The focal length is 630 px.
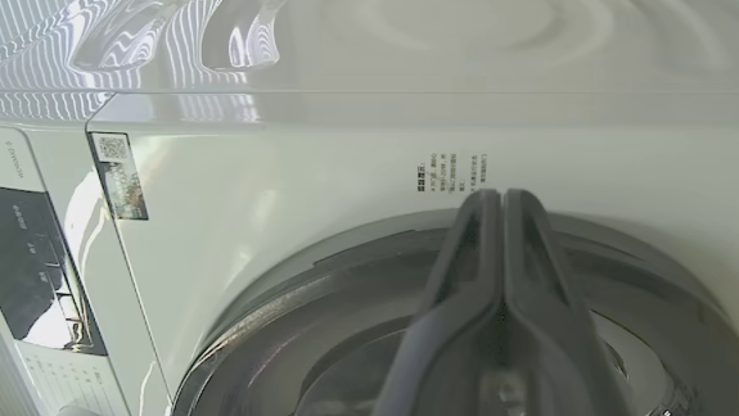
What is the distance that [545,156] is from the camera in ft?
1.303

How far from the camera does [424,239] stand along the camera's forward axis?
0.424m

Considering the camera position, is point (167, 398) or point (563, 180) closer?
point (563, 180)

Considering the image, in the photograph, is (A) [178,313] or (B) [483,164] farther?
(A) [178,313]

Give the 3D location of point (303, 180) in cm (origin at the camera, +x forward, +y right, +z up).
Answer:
(42.5, -4.2, 1.9)

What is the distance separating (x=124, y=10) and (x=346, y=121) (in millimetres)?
314

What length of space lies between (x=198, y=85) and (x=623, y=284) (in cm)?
32.4

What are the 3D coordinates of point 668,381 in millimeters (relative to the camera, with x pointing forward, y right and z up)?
(471, 231, -137)

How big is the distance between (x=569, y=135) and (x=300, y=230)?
0.632 feet

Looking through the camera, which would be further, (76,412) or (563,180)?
(76,412)

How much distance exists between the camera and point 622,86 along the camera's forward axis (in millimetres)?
440

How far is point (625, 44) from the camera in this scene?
20.29 inches

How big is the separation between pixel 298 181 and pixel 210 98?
86 millimetres

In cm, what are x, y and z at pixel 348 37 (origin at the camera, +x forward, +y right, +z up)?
(55.2, -1.9, 14.9)

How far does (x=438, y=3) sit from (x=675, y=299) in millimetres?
384

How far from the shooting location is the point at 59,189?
1.468 feet

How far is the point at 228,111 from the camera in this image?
1.402 ft

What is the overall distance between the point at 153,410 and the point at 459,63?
14.73 inches

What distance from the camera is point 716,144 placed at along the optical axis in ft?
1.257

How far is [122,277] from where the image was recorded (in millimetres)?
484

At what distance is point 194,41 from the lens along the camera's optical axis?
0.541 m
